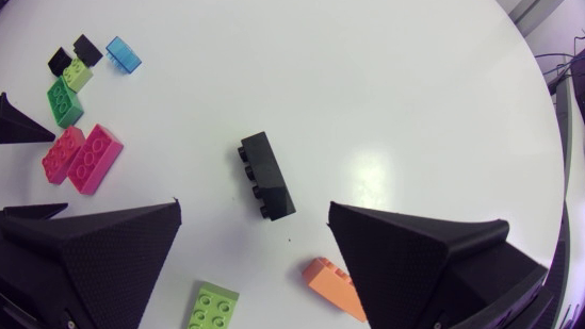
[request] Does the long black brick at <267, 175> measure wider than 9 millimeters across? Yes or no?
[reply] yes
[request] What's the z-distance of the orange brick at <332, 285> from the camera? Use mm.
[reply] 149 millimeters
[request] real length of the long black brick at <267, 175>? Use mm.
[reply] 62 millimeters
